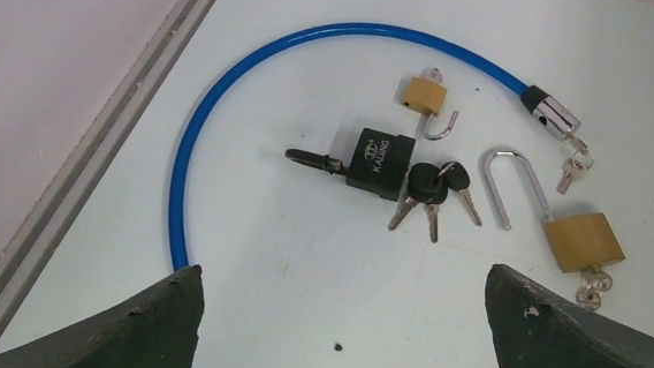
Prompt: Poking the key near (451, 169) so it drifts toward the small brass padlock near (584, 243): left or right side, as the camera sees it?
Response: left

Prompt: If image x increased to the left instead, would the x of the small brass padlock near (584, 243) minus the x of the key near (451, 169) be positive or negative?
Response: negative

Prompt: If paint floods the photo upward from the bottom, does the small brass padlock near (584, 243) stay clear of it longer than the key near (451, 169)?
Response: no

